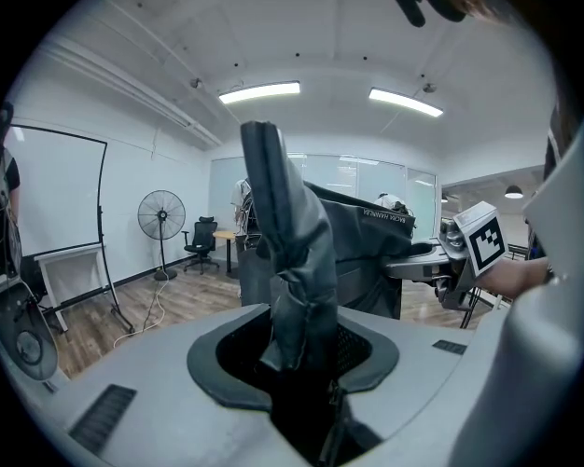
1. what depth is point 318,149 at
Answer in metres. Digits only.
2.702
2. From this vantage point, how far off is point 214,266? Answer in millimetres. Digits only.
2745
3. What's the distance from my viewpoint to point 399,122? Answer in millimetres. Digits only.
2307
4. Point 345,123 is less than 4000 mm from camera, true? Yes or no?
Yes
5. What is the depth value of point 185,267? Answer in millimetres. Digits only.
2367
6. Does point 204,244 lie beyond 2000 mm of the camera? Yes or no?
Yes
